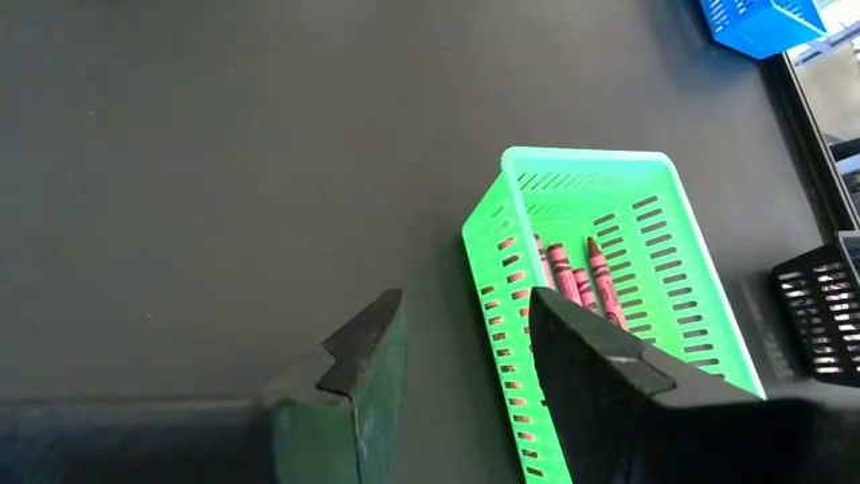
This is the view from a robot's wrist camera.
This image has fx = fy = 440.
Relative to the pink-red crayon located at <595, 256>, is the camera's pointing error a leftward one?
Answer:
yes
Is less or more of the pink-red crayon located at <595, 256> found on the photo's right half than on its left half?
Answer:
more
